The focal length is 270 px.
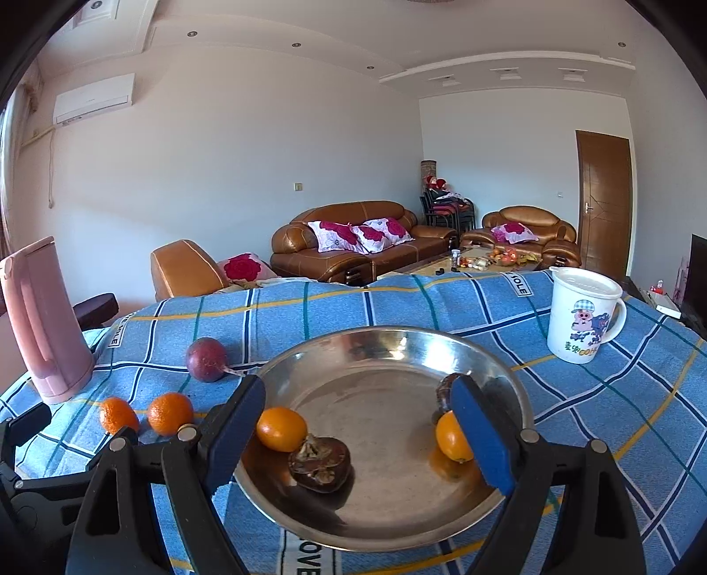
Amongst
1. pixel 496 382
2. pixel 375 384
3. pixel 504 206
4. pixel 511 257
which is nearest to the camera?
pixel 496 382

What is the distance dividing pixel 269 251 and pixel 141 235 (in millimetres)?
1298

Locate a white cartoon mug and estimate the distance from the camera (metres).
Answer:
[581, 314], 0.223 metres

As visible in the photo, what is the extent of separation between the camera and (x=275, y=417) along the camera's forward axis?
0.615 ft

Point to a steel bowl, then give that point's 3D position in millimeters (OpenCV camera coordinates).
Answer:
(380, 350), at (26, 50, 293)

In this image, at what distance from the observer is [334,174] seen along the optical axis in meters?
2.949

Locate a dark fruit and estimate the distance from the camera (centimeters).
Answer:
(443, 392), 21.1 centimeters

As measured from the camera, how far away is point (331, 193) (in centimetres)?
296.8

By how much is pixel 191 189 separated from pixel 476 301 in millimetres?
2457

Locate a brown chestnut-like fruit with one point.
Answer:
[321, 462]

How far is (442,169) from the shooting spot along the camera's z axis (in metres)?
3.942

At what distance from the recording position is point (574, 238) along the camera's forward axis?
2.595m

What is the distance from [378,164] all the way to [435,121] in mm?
1570

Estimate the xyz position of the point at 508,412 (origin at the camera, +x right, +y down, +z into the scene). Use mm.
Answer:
(119, 84, 176)

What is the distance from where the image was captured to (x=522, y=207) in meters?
3.057

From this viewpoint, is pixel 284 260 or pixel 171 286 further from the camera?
pixel 284 260

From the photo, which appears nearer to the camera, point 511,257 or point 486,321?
point 486,321

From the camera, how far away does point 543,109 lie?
2458mm

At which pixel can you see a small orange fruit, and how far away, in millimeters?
[282,429], 181 millimeters

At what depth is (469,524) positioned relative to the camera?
9.3 centimetres

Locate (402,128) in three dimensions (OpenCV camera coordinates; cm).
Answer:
(71.9, -275.6, 357.2)

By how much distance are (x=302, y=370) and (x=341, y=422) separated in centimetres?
7.1
